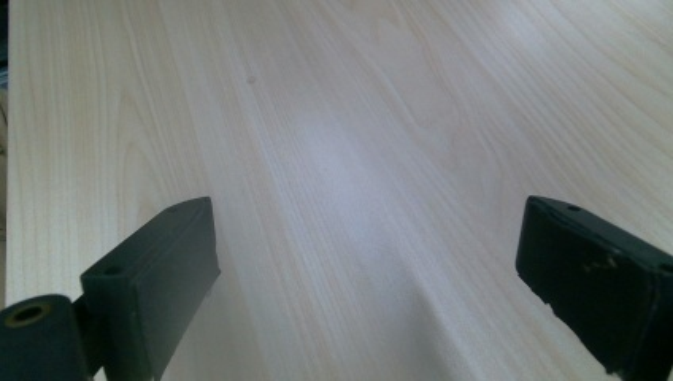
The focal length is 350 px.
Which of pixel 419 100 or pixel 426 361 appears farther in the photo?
pixel 419 100

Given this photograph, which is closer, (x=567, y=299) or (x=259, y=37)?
(x=567, y=299)

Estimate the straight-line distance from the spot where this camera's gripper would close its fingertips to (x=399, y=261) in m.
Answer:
0.067

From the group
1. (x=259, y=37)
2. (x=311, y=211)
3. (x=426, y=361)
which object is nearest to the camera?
(x=426, y=361)

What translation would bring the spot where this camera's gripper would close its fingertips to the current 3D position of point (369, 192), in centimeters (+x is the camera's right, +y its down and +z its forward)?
(0.9, -0.5, 7.3)

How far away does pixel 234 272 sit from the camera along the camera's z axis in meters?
0.169

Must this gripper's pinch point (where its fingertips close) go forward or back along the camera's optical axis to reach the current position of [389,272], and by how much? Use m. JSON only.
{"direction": "forward", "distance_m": 0.054}

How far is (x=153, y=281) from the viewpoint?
0.066 metres

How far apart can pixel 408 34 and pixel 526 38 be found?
0.255ft

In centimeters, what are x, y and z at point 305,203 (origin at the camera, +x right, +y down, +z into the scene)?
(-1.6, 0.7, 18.4)

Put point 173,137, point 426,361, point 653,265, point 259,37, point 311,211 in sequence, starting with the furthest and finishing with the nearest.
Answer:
point 259,37, point 173,137, point 311,211, point 426,361, point 653,265

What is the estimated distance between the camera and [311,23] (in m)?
0.246

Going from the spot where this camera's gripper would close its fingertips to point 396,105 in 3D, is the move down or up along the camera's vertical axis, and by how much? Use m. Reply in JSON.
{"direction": "up", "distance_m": 0.058}

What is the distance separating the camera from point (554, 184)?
0.183m

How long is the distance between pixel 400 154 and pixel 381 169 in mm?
14

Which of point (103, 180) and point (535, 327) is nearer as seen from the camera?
point (535, 327)

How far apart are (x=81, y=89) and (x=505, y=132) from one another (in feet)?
0.878

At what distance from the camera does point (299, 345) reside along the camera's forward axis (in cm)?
15.5

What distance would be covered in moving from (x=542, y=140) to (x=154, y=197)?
0.219m

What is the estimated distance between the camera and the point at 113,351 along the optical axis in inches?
2.45

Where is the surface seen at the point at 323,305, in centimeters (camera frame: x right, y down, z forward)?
(-0.6, 5.4, 16.1)

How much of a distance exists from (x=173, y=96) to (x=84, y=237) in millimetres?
98

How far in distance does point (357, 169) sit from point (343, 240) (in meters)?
0.042

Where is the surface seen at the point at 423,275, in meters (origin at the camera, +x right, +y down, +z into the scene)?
(0.042, 0.041, 0.165)

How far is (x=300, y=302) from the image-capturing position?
6.38 inches

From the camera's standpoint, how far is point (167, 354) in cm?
7.1

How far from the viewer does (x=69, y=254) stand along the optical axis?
17.6 centimetres
